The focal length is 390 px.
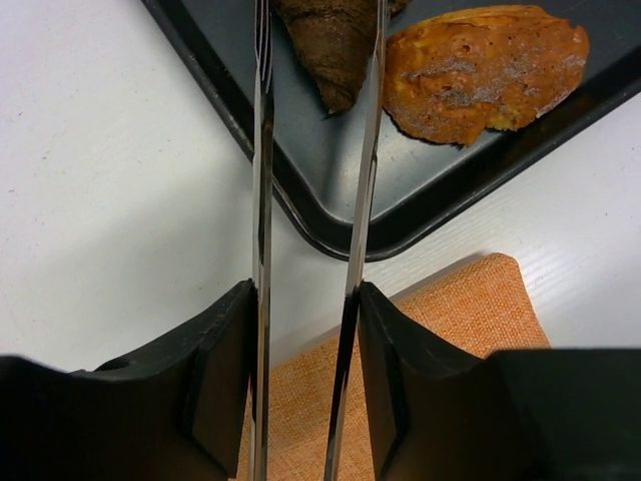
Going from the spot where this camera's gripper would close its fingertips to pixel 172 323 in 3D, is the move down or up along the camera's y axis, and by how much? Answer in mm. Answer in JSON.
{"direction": "down", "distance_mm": 24}

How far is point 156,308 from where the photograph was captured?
20.1 centimetres

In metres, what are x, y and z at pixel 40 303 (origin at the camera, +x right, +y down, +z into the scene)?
(-0.144, 0.031, 0.197)

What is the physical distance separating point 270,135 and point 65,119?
10.0 cm

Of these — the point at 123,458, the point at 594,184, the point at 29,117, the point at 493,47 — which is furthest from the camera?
the point at 594,184

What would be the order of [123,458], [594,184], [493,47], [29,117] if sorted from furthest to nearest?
[594,184] > [29,117] > [493,47] > [123,458]

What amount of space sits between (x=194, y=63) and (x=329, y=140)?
7.1 cm

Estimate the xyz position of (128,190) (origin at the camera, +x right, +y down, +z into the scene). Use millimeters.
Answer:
(-98, -25, 195)

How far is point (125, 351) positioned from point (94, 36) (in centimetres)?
15.6

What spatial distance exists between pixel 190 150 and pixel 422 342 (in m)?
0.155

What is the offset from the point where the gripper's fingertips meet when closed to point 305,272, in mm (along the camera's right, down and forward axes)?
(-3, -2, 55)

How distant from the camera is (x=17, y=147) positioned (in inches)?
7.43

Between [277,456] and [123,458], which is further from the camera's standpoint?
[277,456]

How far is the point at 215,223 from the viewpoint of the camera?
0.199 meters

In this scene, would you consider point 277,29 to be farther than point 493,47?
Yes

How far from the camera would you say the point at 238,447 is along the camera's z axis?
95mm

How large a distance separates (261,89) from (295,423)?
16.5cm

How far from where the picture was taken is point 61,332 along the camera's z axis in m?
0.199

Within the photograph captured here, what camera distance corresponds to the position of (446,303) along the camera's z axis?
19.4 cm

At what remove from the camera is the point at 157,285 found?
0.657 ft

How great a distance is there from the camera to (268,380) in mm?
195

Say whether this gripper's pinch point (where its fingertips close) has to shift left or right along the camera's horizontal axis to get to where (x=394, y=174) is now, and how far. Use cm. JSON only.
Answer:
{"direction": "right", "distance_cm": 4.3}

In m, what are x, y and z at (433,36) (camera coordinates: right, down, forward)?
(0.048, -0.090, 0.171)

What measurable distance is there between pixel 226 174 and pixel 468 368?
0.595 ft

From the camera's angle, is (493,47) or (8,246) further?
(8,246)

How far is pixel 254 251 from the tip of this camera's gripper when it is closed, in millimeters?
61

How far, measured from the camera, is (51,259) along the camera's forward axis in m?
0.195
